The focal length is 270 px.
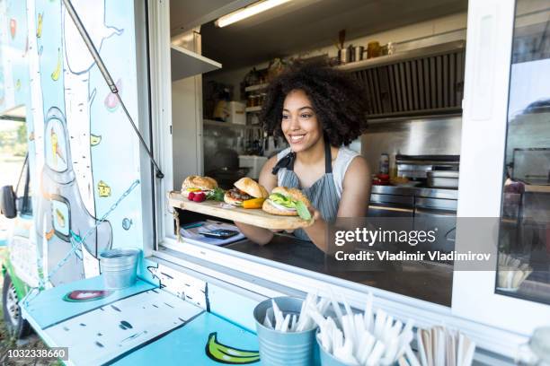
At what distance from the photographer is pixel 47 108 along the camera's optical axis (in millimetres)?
2205

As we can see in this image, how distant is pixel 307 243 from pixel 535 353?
3.71 ft

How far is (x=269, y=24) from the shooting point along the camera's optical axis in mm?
3076

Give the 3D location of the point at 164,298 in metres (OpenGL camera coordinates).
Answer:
(-0.48, -0.50, -1.19)

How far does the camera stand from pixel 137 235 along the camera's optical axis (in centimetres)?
141

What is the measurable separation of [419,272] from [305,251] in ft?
1.69

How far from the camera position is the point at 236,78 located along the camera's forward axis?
4.79m

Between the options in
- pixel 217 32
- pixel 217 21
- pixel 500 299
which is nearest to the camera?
pixel 500 299

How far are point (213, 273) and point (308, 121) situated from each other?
0.90 meters

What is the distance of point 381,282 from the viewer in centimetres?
101

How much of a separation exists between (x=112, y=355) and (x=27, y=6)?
3111 mm

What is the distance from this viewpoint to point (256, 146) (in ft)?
13.8

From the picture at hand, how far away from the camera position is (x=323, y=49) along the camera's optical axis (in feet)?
12.7

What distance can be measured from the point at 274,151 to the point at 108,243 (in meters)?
2.95

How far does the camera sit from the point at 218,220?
228 centimetres

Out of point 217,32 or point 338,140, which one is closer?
point 338,140

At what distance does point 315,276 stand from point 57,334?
2.98ft

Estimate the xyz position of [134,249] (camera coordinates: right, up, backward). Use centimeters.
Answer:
(-72, -34, -140)

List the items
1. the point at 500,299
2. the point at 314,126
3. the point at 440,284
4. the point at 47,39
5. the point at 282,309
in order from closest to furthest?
1. the point at 500,299
2. the point at 282,309
3. the point at 440,284
4. the point at 314,126
5. the point at 47,39

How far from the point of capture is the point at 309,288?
0.93m

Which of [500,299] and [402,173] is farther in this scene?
[402,173]

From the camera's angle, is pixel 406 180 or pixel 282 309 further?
pixel 406 180

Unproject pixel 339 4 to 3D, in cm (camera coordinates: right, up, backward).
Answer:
(64, 178, -274)
